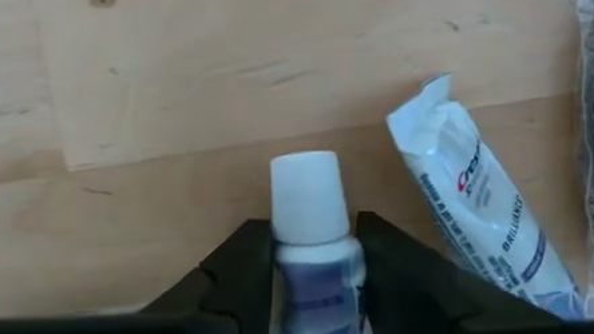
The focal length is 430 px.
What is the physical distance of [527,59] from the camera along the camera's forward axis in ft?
0.37

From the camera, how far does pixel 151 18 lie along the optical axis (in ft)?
0.31

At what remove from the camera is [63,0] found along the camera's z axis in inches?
3.60

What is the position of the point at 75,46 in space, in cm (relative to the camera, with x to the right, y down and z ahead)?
(-5.0, -2.7, 9.4)

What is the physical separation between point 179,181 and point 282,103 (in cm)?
3.1

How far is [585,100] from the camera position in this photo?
0.385 feet

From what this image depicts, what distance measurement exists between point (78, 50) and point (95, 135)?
20 mm

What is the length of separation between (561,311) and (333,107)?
0.07 m

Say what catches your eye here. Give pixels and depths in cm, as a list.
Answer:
- small white-capped tube [309,239]: 9.1 cm

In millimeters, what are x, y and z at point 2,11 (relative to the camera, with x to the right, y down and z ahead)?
(-65, -34, 90)

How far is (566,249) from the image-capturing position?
0.12 metres

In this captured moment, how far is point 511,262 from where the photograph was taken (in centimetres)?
9.6

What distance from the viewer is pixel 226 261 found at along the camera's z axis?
0.08 metres

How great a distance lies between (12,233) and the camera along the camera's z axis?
98mm

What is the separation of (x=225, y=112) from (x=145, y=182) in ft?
0.08
